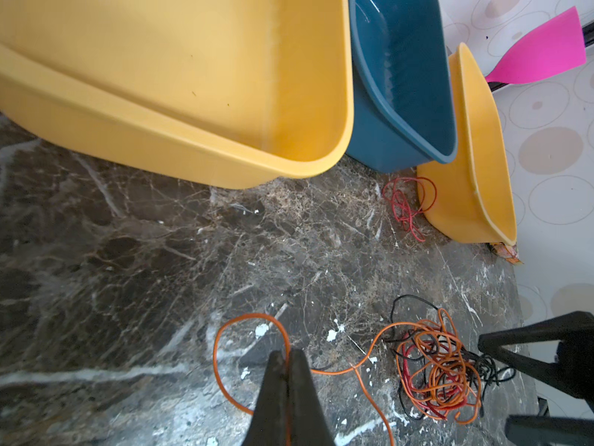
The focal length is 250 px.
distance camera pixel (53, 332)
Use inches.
3.7 inches, roughly.
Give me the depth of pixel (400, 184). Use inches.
Depth: 11.9 inches.
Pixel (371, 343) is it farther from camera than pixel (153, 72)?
yes
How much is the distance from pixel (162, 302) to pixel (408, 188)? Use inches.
11.5 inches
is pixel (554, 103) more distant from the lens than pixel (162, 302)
yes
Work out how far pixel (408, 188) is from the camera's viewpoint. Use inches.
I'd estimate 12.4 inches.
